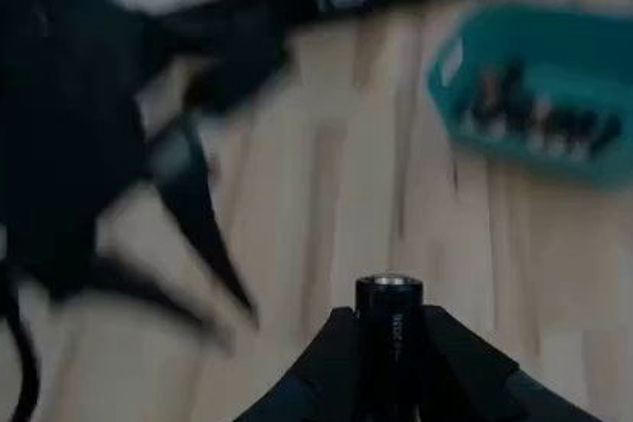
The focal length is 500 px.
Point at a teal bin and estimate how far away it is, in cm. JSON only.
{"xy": [610, 63], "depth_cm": 33.8}
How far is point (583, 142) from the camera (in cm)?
33.1
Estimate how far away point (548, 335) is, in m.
0.294
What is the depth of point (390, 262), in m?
0.352
